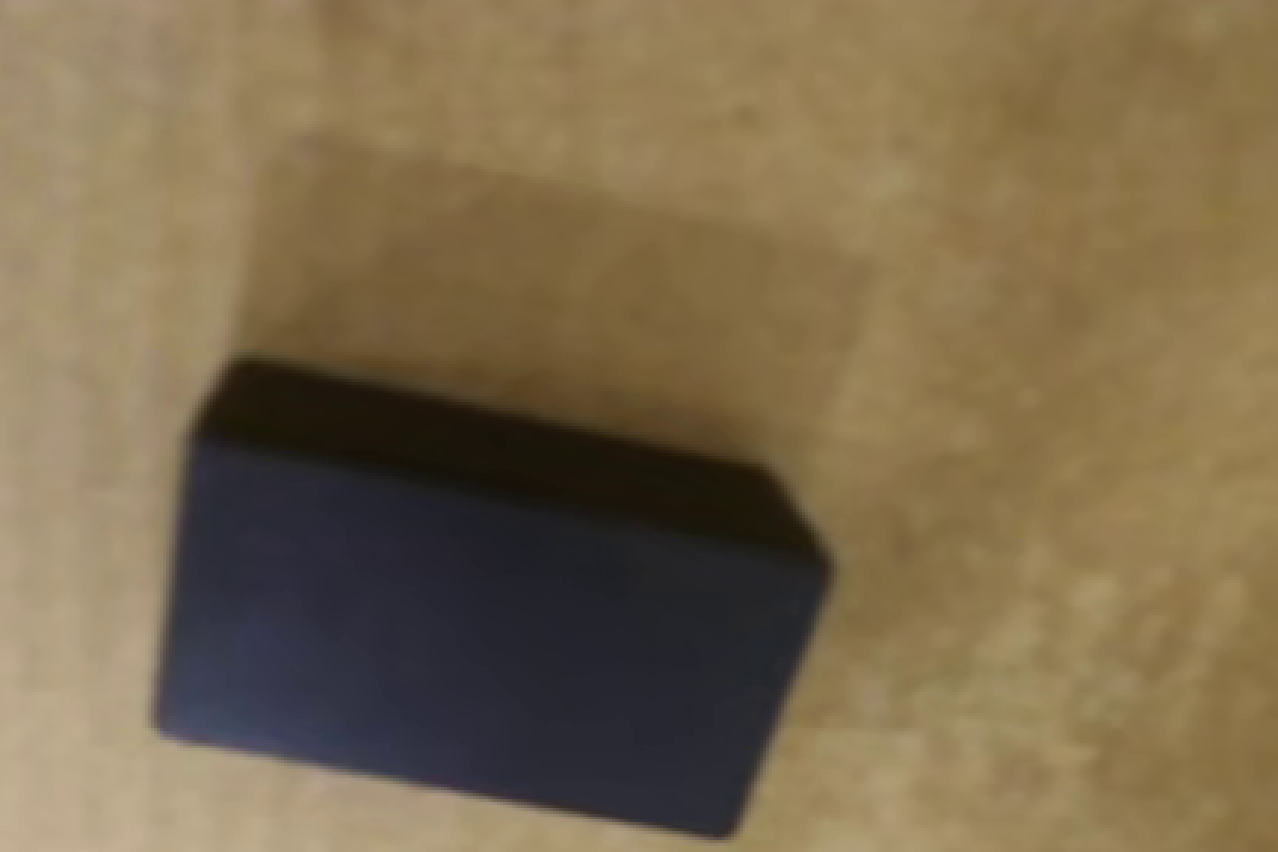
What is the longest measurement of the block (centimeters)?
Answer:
about 3.4 cm
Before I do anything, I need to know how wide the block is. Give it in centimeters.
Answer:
about 2.1 cm
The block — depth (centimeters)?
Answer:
about 13.3 cm
